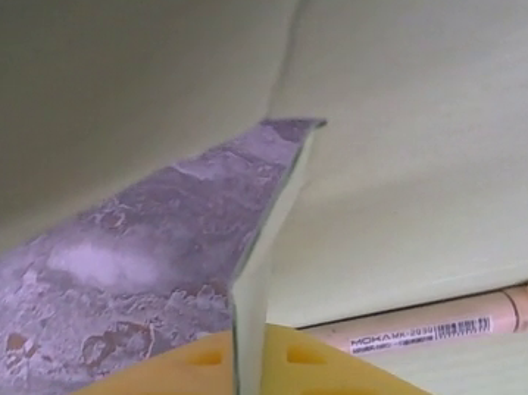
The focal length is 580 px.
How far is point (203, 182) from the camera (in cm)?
19.3
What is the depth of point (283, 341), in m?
0.084
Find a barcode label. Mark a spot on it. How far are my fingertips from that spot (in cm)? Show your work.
Where the fingertips would meet: at (247, 363), depth ~ 9.3 cm
Barcode label: at (465, 328), depth ~ 16.5 cm
Forward = object depth - fingertip depth = 16.5 - 9.3 = 7.2 cm
Right of the fingertips ~ 6.4 cm
Down from the fingertips ~ 1.7 cm
Total distance = sqrt(forward**2 + right**2 + down**2) = sqrt(7.2**2 + 6.4**2 + 1.7**2) = 9.8 cm
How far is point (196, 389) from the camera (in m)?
0.071
